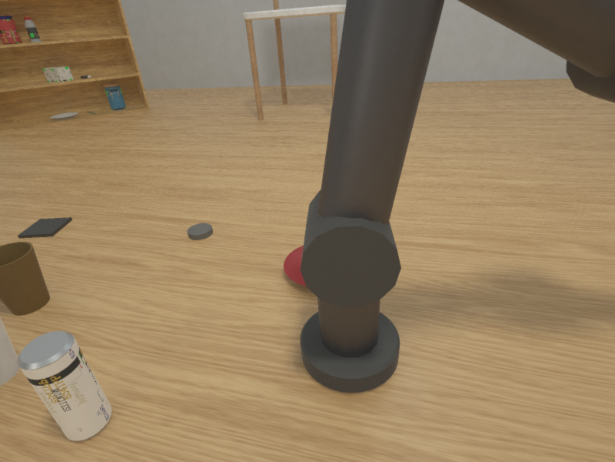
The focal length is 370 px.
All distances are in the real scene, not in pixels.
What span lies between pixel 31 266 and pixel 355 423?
1.927 ft

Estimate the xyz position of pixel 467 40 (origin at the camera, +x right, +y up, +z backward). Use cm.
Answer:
(99.5, 118.7, -228.1)

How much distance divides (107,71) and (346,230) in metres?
2.45

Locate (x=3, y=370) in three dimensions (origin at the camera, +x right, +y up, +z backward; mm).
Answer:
(-426, -196, -513)

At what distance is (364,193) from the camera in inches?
14.10

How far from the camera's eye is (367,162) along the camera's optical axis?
1.120 feet

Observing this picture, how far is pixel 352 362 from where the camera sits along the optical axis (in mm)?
469

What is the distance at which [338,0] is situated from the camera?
7.735ft

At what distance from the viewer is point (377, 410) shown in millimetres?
447

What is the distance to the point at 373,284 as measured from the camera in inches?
15.43

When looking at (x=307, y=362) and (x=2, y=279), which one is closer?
(x=307, y=362)

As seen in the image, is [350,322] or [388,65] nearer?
[388,65]

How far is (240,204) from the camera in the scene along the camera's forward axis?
983 mm

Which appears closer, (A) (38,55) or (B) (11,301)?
(B) (11,301)

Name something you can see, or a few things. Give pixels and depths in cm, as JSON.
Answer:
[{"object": "cup", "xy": [21, 279], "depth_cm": 61.4}, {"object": "tile", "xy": [45, 228], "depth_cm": 91.7}, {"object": "cap", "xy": [200, 231], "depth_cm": 83.9}, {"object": "can", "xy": [65, 384], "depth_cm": 39.4}]

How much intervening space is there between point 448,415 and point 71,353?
0.43 metres

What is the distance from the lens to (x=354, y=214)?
0.37 metres

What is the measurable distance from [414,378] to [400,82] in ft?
1.21
